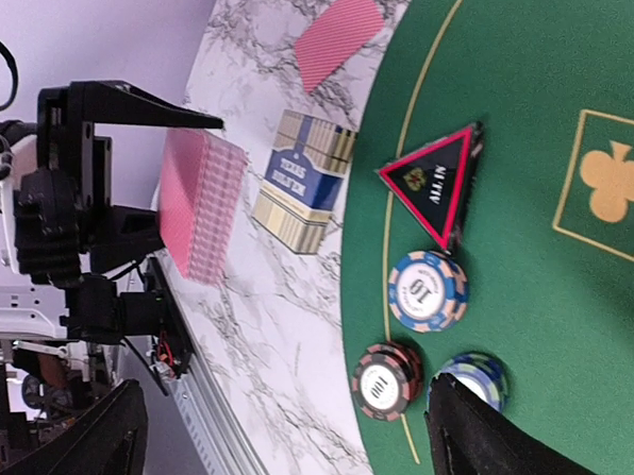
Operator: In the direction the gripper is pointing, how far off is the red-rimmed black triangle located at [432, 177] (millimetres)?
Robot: 103
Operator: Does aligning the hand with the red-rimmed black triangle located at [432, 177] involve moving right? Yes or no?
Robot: yes
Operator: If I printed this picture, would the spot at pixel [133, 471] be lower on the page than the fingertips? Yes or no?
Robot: yes
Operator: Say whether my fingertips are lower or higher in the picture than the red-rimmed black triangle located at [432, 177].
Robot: lower
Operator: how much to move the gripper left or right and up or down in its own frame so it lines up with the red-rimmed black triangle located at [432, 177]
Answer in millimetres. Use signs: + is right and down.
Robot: (74, -29)
